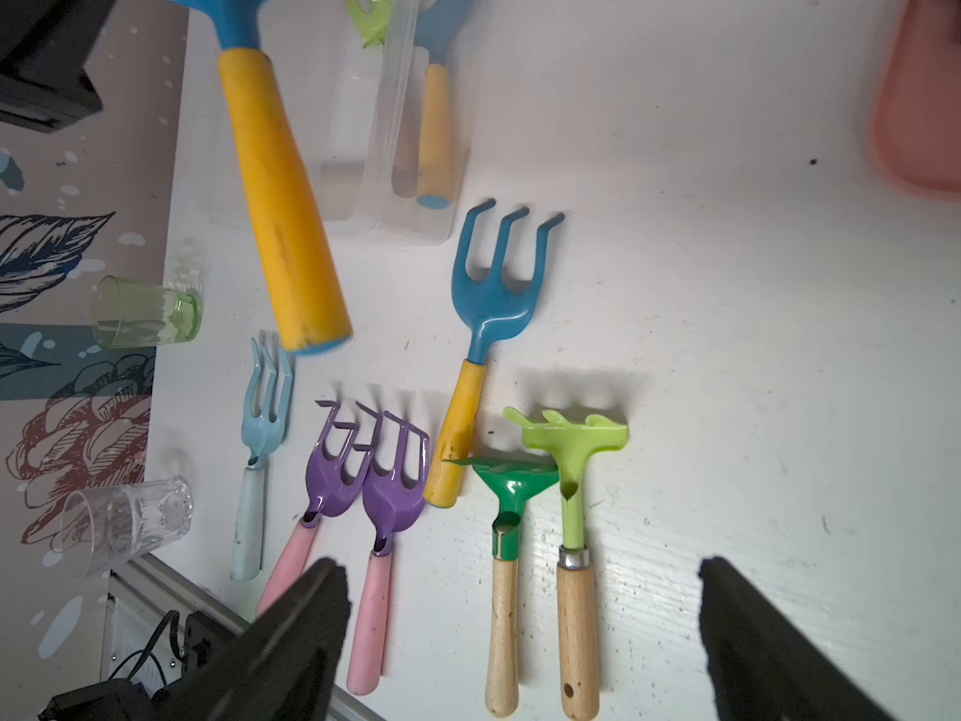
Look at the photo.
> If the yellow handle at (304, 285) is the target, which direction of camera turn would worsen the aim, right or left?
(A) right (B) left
A
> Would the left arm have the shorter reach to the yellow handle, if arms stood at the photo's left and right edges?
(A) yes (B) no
A
